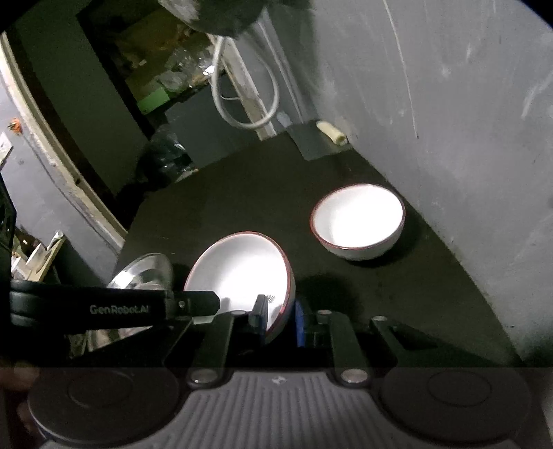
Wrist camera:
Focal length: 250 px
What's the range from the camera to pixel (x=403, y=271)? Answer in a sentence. Pixel (x=403, y=271) sits about 0.21 m away.
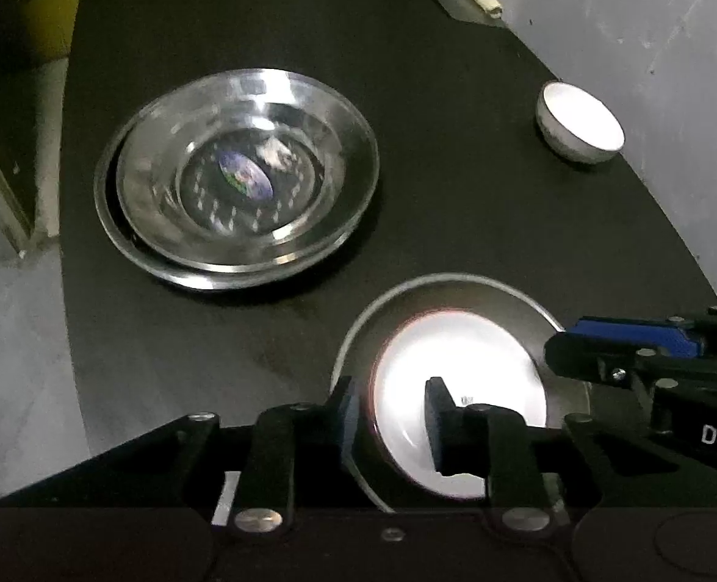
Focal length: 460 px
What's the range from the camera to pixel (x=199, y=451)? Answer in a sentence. Pixel (x=199, y=451) sits about 0.08 m away.
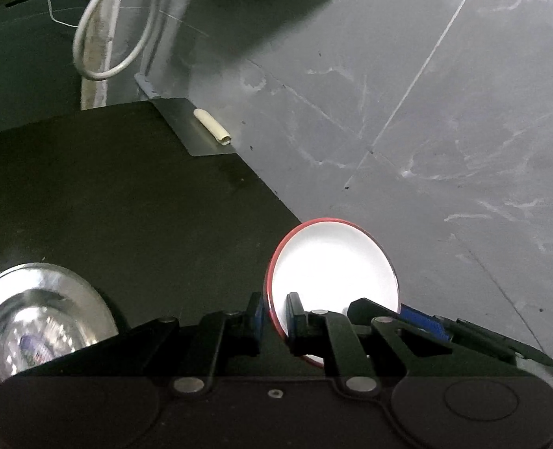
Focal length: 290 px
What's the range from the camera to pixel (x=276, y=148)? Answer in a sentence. Pixel (x=276, y=148) sits about 0.41 m away.
